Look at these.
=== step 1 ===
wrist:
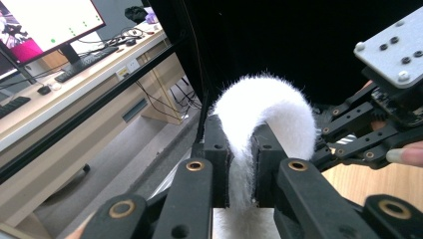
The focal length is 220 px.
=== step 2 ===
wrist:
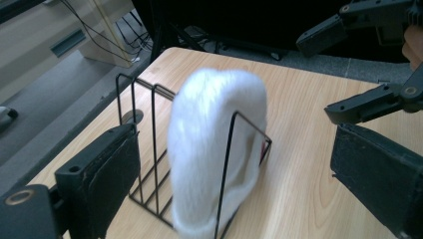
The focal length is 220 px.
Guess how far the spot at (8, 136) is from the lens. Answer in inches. 54.0 in.
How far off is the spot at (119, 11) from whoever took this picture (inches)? 57.9 in.
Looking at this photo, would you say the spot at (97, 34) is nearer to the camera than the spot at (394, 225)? Nope.
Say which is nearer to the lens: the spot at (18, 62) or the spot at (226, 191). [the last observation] The spot at (226, 191).
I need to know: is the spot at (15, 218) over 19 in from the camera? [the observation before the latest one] Yep.
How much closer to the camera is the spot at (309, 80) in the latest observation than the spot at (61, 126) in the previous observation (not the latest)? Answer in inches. 17.1 in.
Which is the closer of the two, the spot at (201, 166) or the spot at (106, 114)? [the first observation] The spot at (201, 166).
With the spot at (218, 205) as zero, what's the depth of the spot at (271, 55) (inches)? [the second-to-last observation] 51.4 in.
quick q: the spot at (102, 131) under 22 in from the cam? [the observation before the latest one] Nope.
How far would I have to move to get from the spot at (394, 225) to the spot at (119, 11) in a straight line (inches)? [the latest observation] 68.8 in.
